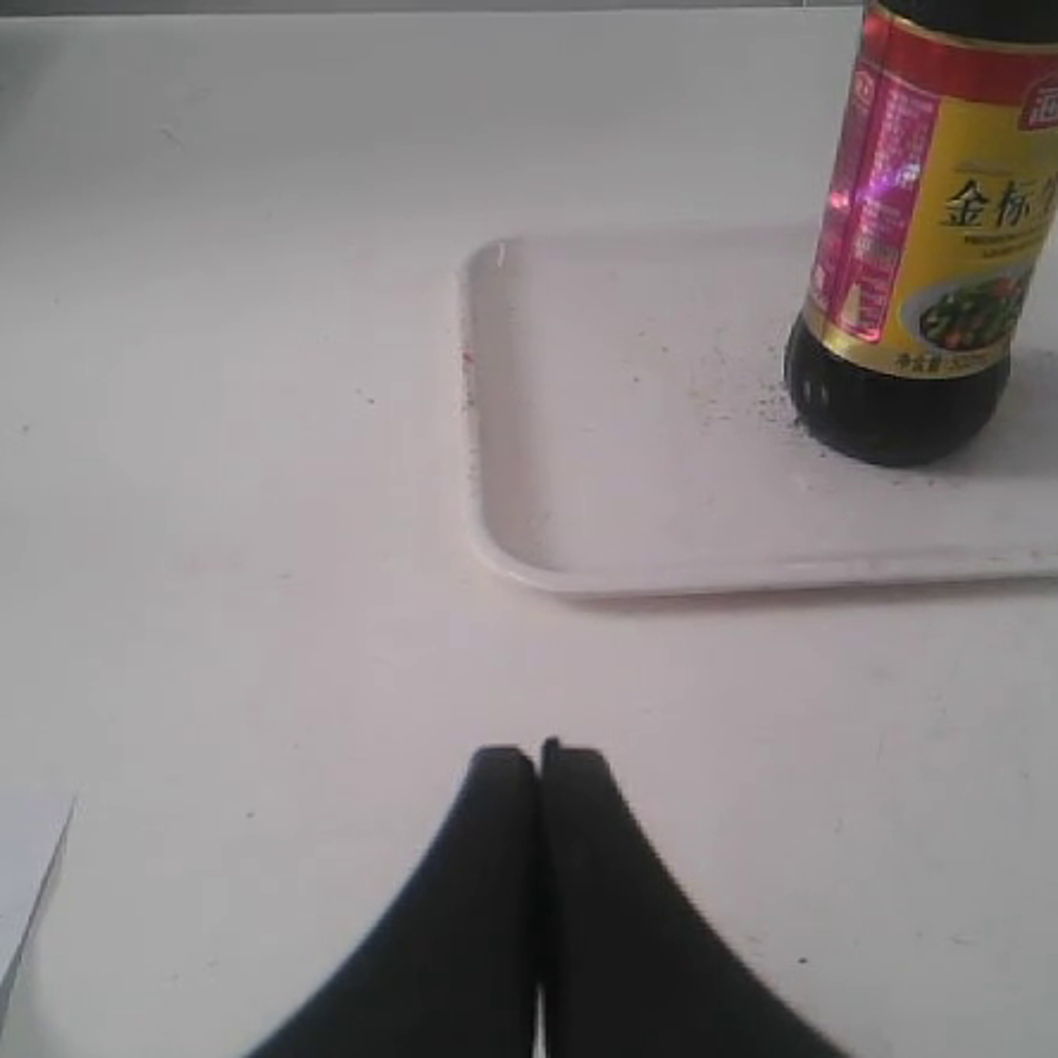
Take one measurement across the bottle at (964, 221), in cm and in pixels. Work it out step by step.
Physical span ≈ 5.9 cm
Edge pixels: (832, 178), (1043, 247)
Span in pixels = √((1043 − 832)² + (247 − 178)²) = 222 px
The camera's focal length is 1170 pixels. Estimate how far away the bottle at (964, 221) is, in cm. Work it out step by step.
Distance = focal length × physical span / span in pixels = 1170 × 5.9 / 222 = 31.1 cm
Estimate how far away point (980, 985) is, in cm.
24.6
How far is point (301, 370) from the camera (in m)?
0.411
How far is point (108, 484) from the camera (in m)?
0.364
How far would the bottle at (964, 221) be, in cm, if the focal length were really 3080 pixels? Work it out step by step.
Distance = focal length × physical span / span in pixels = 3080 × 5.9 / 222 = 81.9 cm
